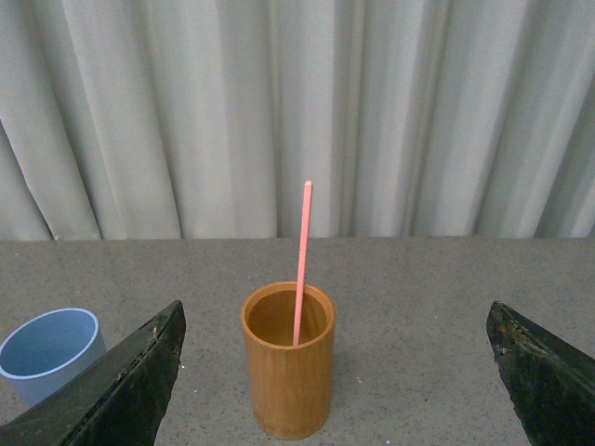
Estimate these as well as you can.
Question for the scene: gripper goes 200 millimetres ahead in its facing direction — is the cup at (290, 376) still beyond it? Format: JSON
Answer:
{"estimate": false}
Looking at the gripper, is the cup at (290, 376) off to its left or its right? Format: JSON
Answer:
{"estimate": "left"}
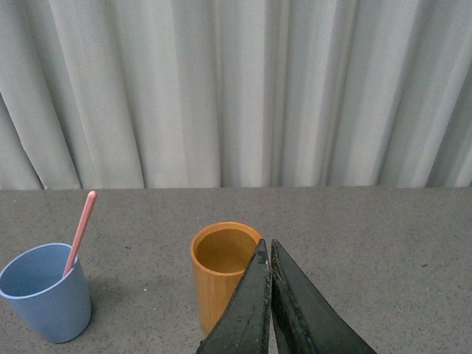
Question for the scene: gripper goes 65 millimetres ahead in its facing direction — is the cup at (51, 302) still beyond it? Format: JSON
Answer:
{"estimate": true}
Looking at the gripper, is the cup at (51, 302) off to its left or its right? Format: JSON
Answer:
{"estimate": "left"}
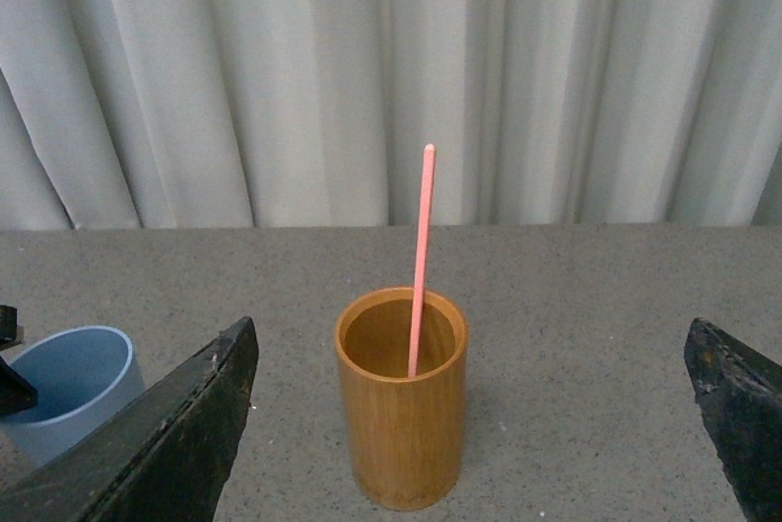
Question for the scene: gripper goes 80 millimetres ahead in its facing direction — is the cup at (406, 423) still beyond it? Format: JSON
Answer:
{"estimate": true}
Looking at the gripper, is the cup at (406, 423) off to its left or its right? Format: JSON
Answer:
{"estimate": "left"}
